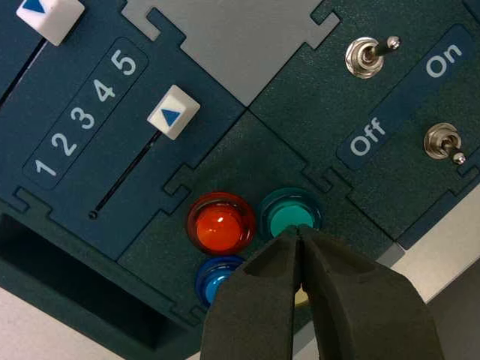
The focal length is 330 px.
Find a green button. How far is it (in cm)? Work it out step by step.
Pixel: (289, 214)
Opposite edges: (270, 221), (309, 211)
Apparent size = sqrt((309 - 270)^2 + (221 - 211)^2) = 40 px
True size ≈ 1.8 cm
Depth = focal length * true size / apparent size = 330 * 1.8 / 40 = 14.8 cm
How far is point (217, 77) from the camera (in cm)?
13.7
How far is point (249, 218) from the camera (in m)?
0.15
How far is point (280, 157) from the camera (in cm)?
14.9
